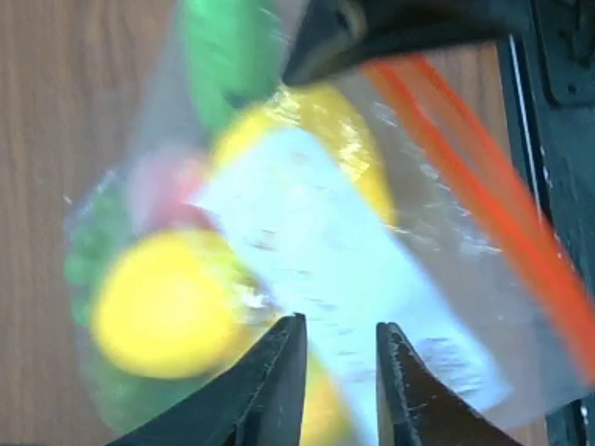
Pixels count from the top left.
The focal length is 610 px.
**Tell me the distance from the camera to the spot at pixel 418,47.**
about 18.8 cm

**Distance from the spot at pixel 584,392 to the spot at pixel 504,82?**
about 21.3 cm

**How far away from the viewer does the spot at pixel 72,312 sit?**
about 37.8 cm

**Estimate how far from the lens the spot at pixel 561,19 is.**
about 40.5 cm

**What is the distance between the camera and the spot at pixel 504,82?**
about 40.7 cm

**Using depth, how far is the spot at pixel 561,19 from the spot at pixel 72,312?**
about 37.1 cm

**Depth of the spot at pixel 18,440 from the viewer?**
about 36.5 cm

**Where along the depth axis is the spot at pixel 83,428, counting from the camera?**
about 36.6 cm

